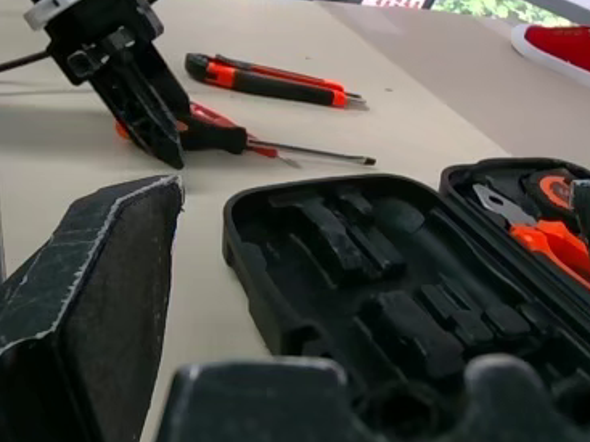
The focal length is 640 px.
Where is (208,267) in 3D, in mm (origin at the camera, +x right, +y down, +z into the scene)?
(-43, 23, 322)

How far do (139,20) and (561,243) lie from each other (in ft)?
0.892

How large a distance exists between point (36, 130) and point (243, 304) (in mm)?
193

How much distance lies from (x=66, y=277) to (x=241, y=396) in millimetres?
25

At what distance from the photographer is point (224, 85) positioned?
1.681 ft

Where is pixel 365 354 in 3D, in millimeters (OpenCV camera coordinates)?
(31, 58, 281)

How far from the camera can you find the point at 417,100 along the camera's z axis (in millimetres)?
586

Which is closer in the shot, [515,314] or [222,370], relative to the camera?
[222,370]

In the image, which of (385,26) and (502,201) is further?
(385,26)

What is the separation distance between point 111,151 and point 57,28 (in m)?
0.080

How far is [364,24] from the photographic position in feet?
2.572

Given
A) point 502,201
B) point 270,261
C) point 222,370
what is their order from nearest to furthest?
point 222,370
point 270,261
point 502,201

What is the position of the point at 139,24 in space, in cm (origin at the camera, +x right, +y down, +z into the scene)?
(-8.9, -11.3, 36.2)

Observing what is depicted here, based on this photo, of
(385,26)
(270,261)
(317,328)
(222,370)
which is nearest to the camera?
(222,370)

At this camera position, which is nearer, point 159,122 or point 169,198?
point 169,198

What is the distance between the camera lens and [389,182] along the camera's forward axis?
1.242ft

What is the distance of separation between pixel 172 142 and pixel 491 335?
213mm

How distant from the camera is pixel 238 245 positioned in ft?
1.005

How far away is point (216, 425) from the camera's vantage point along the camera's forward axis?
4.8 centimetres

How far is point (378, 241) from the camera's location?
34.4cm

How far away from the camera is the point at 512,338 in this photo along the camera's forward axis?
28.6 centimetres

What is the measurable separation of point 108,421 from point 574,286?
29.0cm

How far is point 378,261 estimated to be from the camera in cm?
33.1
